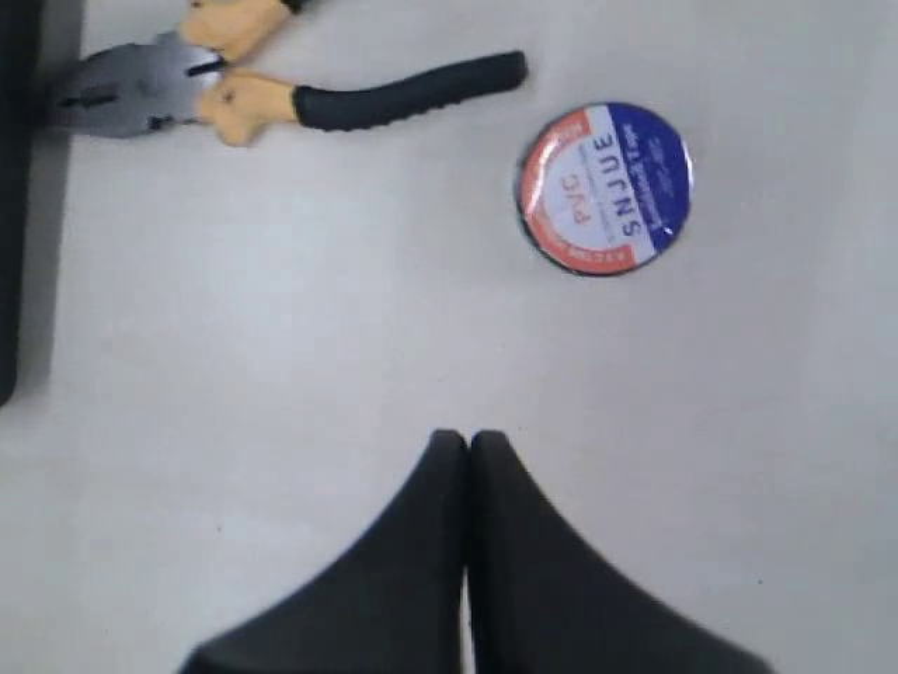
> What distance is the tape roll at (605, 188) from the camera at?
8.3 inches.
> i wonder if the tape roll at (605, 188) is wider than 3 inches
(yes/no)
No.
